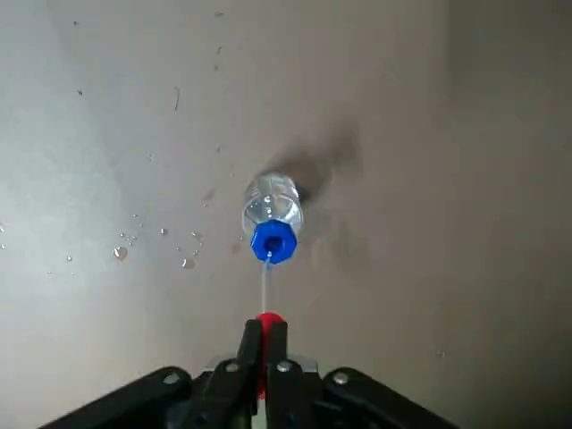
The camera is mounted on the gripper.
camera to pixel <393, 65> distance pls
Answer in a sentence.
Pixel <393, 65> lies at roughly 32.5 centimeters from the camera.
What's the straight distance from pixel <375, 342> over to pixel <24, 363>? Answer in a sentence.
The distance from pixel <375, 342> to pixel <24, 363> is 45.4 centimeters.
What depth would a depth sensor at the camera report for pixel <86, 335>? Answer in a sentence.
Pixel <86, 335> has a depth from the camera of 42.3 centimeters.
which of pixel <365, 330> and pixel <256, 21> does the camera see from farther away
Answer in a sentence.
In terms of distance to the camera, between pixel <365, 330> and pixel <256, 21> the larger belongs to pixel <365, 330>.
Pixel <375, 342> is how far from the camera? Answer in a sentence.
The estimated depth of pixel <375, 342> from the camera is 47.3 centimeters.
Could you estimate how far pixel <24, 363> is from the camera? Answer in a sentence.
The z-distance from the camera to pixel <24, 363> is 43.2 centimeters.
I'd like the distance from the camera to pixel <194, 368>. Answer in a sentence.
The camera is separated from pixel <194, 368> by 46.2 centimeters.
